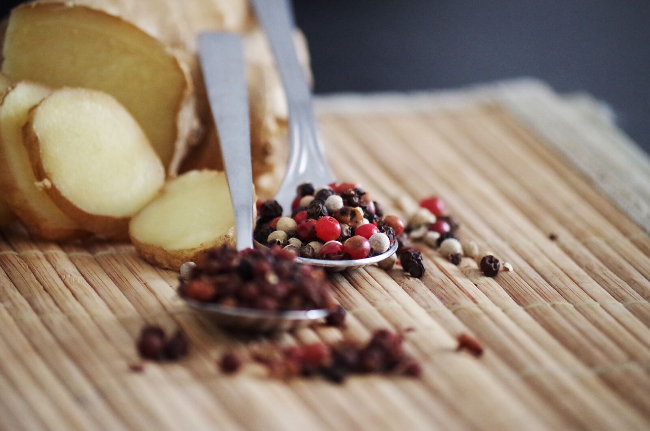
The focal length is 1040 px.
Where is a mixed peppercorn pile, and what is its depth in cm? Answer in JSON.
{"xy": [333, 359], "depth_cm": 20.1}
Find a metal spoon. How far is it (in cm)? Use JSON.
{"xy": [239, 173], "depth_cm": 23.3}
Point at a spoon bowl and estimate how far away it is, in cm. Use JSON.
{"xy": [343, 263], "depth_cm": 22.5}
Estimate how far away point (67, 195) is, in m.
0.233
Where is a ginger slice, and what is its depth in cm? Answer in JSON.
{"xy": [92, 159], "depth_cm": 23.7}
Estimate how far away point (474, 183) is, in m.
0.290
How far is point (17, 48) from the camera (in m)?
0.249
